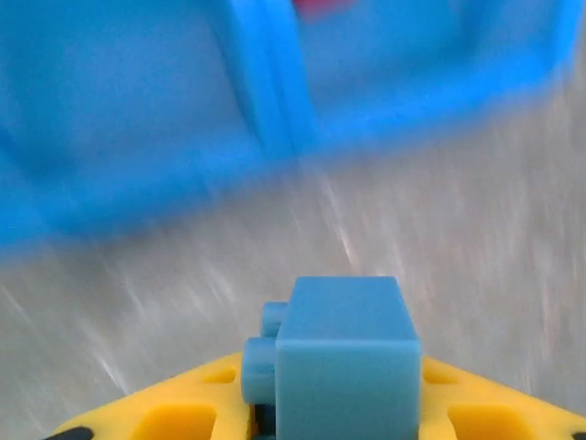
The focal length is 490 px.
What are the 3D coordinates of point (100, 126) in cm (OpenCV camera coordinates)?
(-11.1, -5.4, 28.3)

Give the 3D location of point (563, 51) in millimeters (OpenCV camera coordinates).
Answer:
(134, -84, 228)

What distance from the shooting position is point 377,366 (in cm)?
6.6

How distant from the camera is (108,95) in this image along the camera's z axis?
0.288 m

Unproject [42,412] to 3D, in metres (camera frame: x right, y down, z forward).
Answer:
(-0.122, 0.094, 0.248)

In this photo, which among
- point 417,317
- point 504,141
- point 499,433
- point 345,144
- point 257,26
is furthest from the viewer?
point 504,141

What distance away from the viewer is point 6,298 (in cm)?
26.2

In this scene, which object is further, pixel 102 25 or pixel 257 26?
pixel 102 25

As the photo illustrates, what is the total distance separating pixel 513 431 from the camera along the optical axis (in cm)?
6.7

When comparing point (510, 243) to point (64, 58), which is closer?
point (510, 243)

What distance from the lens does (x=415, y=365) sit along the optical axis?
2.57 inches

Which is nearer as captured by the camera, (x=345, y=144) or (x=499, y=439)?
(x=499, y=439)

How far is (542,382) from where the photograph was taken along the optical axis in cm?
24.9

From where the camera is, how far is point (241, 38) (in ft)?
0.604

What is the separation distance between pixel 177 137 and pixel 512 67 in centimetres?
18.6

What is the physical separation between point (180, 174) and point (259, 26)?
7.6 cm

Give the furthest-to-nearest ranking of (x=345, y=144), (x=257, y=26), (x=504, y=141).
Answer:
1. (x=504, y=141)
2. (x=345, y=144)
3. (x=257, y=26)

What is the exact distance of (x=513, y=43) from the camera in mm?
255

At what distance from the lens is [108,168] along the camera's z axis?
0.908 ft

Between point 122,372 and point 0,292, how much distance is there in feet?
0.255

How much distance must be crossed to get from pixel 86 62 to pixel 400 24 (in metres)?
0.196

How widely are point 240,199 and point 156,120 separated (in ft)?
0.224

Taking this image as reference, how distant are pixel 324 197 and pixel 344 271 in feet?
0.143
